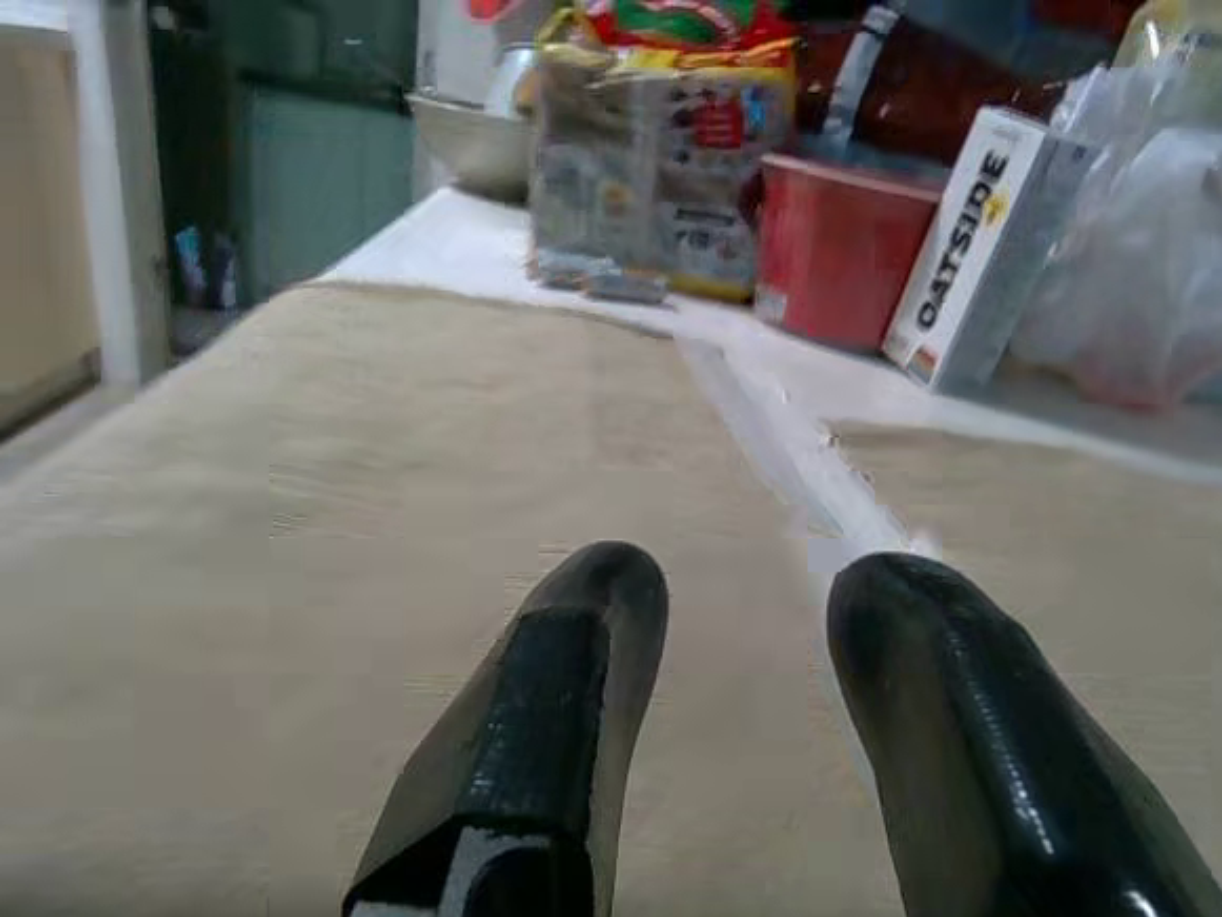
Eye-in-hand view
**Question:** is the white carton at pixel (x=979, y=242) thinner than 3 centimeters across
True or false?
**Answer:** False

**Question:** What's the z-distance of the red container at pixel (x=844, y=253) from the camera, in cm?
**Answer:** 41.4 centimeters, roughly.

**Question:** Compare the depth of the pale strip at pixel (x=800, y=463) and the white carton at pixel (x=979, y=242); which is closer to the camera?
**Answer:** The pale strip is closer.

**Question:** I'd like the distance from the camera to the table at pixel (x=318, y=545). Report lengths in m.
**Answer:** Maybe 0.174 meters.

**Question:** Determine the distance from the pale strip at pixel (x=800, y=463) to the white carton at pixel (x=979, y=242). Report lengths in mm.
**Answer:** Somewhere around 170 millimeters.

